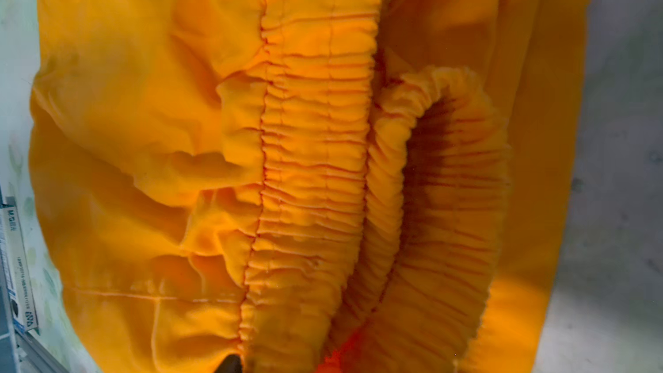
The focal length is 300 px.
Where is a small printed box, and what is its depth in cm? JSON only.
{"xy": [10, 239], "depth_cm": 44.4}
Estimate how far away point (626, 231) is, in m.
0.096
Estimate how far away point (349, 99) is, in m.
0.083
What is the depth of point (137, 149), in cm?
13.6
